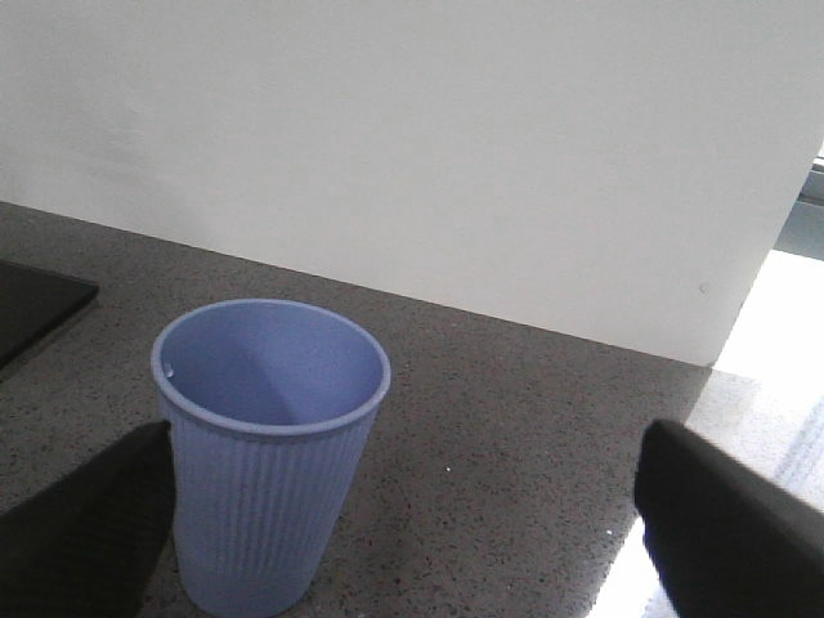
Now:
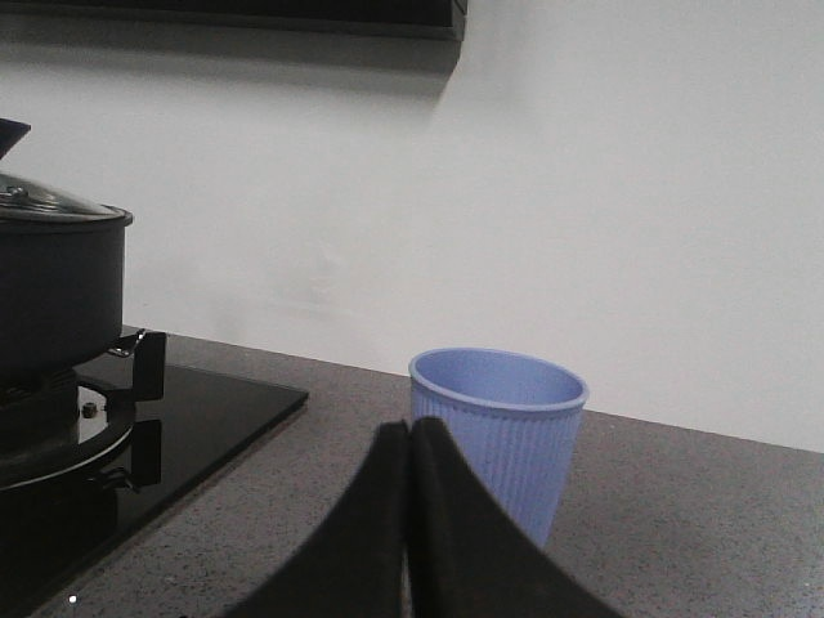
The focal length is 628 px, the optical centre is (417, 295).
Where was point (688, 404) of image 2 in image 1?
[533, 303]
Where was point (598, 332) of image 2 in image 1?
[450, 222]
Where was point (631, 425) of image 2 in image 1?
[473, 324]
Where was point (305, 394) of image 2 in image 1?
[95, 288]
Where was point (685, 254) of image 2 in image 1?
[552, 143]
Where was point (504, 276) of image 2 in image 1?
[350, 148]
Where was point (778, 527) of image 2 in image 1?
[594, 454]
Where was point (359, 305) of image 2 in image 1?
[174, 168]
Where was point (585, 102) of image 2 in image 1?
out of view
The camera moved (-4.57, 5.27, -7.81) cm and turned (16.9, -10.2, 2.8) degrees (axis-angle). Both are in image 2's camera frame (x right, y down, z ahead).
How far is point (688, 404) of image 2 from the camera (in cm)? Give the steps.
In image 1: (533, 303)
Lens distortion: small
Without the rotation = (533, 303) rotated by (-16.9, 10.2, -2.8) degrees = (669, 491)
Disparity in y = 491 - 404 = 87 px
Pixels from centre = 491 - 295 = 196 px
Depth = (focal length * move down - pixels from centre * move ahead) / disparity = (628 * 5.27 - 196 * (-7.81)) / 87 = (3309.56 - (-1530.76)) / 87 = 4840.32 / 87 = 55.6 cm
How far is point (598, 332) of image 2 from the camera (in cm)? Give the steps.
In image 1: (450, 222)
Lens distortion: small
Without the rotation = (450, 222) rotated by (-16.9, 10.2, -2.8) degrees = (567, 405)
Disparity in y = 405 - 332 = 73 px
Pixels from centre = 405 - 295 = 110 px
Depth = (focal length * move down - pixels from centre * move ahead) / disparity = (628 * 5.27 - 110 * (-7.81)) / 73 = (3309.56 - (-859.1)) / 73 = 4168.66 / 73 = 57.1 cm
